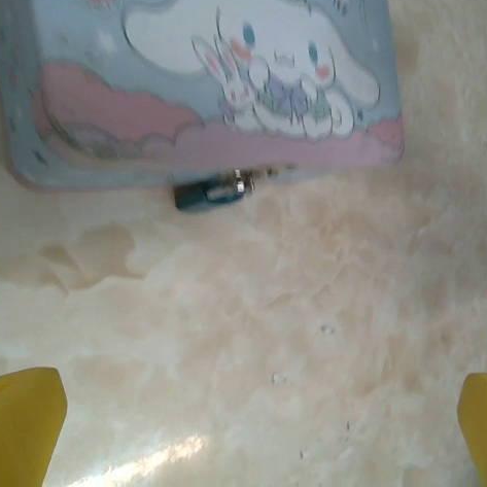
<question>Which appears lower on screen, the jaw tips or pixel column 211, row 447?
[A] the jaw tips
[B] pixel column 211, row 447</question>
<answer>B</answer>
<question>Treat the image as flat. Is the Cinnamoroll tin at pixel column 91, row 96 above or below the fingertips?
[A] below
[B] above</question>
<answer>B</answer>
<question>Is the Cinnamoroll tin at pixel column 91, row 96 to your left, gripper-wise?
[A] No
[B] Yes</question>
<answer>B</answer>
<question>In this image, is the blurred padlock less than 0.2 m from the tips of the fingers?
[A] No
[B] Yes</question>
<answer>B</answer>
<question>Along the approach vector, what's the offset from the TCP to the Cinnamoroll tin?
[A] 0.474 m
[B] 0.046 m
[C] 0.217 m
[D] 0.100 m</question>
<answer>B</answer>
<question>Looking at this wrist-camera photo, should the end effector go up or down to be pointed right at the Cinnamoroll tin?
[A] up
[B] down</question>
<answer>A</answer>
